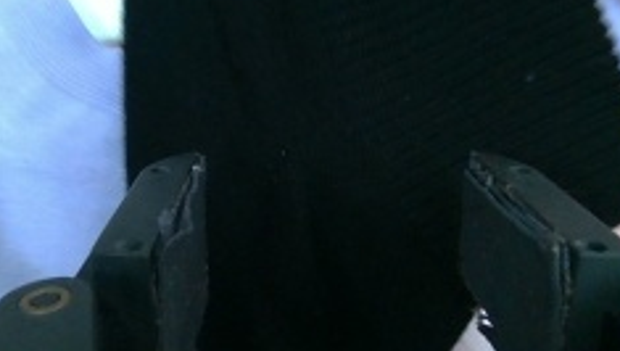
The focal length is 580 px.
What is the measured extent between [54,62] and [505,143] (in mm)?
101

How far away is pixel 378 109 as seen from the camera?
0.371 ft

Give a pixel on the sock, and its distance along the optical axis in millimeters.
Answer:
[360, 151], 108 millimeters

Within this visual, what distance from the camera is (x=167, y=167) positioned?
94 mm

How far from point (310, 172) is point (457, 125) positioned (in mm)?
28

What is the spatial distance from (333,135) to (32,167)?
2.69 inches

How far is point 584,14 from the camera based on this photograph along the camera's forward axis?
122 millimetres

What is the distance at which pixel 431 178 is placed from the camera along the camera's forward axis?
3.93 inches

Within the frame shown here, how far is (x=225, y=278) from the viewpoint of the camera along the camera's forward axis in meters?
0.103

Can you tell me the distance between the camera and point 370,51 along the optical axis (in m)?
0.103

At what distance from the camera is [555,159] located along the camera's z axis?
0.102m

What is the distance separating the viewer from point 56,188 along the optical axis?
0.124 metres

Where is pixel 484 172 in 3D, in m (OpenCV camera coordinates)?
(0.027, 0.000, 0.091)

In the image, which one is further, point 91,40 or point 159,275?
point 91,40

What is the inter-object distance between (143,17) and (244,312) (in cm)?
6.5

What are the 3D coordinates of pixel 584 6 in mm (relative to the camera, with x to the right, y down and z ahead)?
(58, -36, 122)

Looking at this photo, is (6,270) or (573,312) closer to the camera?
(573,312)

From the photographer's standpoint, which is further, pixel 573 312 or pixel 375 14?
pixel 375 14
